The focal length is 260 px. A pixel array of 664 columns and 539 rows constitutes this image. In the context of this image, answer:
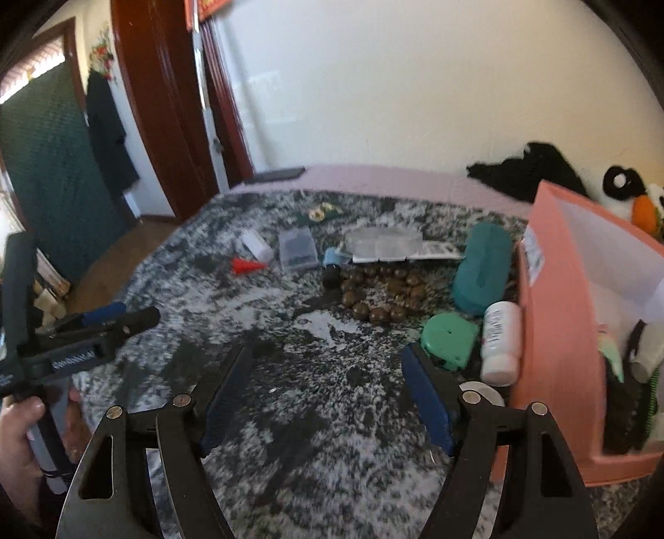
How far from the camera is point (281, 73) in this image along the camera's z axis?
0.593m

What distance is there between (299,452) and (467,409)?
0.186 meters

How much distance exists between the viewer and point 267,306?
32.8cm

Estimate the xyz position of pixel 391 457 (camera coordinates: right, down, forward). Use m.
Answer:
(0.057, 0.153, 0.180)

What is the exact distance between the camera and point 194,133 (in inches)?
51.55

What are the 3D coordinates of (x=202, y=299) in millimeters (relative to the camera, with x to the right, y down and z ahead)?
(-189, 26, 357)

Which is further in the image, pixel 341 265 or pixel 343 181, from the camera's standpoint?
pixel 343 181

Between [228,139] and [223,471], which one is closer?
[223,471]

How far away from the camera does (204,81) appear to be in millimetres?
629

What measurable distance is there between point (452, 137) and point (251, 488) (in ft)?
2.552

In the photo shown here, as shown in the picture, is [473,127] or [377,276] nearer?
[377,276]

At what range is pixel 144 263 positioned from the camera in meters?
0.482

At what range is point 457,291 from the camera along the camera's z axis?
0.886 ft

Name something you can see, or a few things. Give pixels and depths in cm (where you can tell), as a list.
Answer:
- white bottle (501,341): 20.0 cm
- green case (449,339): 23.4 cm
- box wall (552,315)

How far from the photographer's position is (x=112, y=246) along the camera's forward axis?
179.5cm

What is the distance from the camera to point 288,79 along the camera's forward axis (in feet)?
1.983

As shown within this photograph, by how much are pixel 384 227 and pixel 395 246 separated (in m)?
0.101

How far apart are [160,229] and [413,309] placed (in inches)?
80.72
